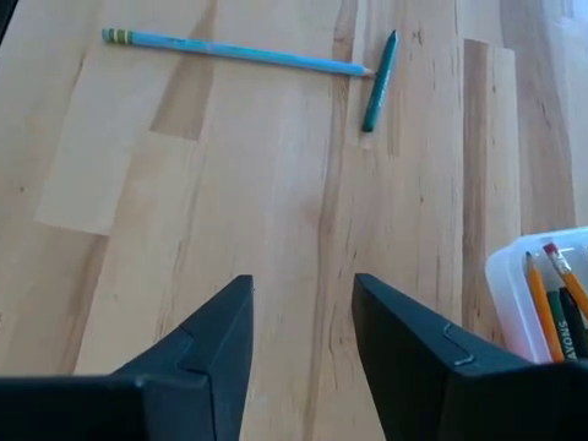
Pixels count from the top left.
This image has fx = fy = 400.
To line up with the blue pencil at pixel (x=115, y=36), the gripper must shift left.
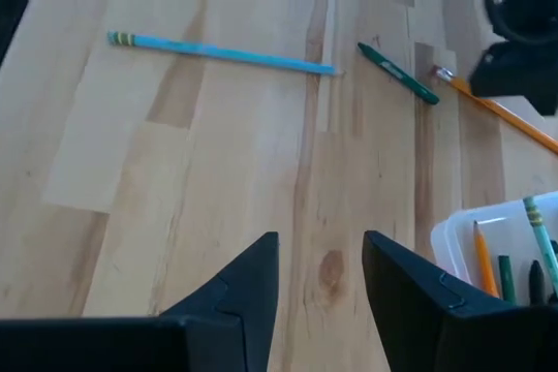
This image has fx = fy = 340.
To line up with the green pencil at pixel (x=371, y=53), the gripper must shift right.
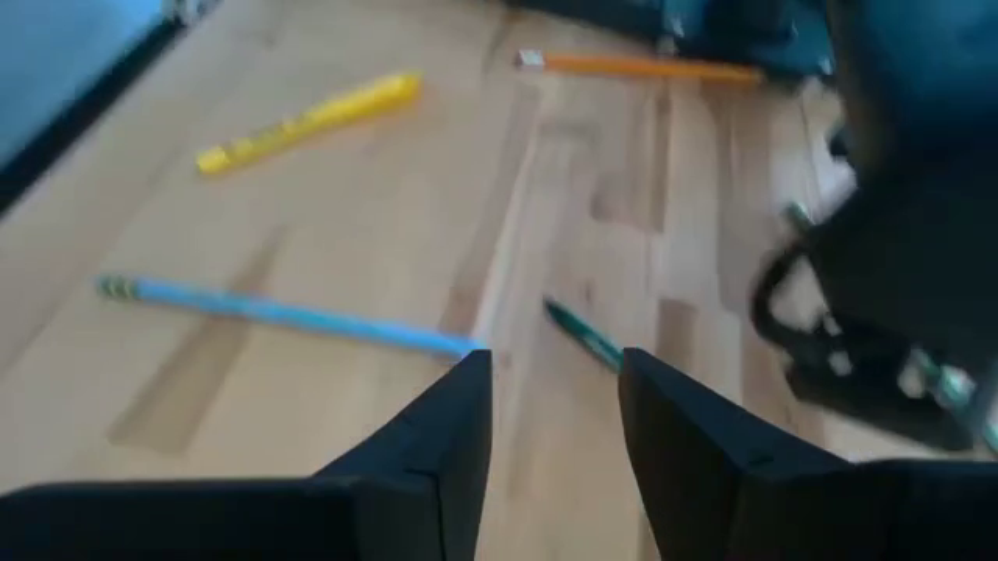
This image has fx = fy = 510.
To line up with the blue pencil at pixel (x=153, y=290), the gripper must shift left.
